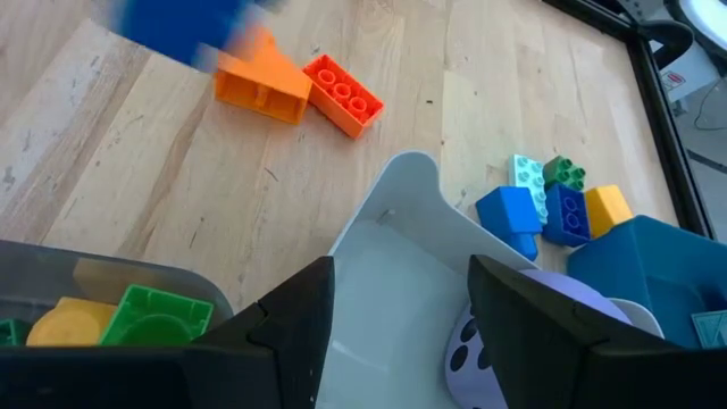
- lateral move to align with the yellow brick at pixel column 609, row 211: 0.20 meters to the right
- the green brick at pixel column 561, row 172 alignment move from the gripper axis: 0.17 meters to the right; 0.03 meters down
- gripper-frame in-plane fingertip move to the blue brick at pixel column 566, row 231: 0.16 meters to the right; 0.07 meters down
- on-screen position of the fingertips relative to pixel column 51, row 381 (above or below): above
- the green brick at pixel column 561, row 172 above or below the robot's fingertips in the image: above
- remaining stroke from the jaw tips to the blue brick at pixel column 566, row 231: 0.18 meters
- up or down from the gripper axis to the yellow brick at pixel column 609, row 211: down
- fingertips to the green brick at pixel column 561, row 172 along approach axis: 0.23 meters
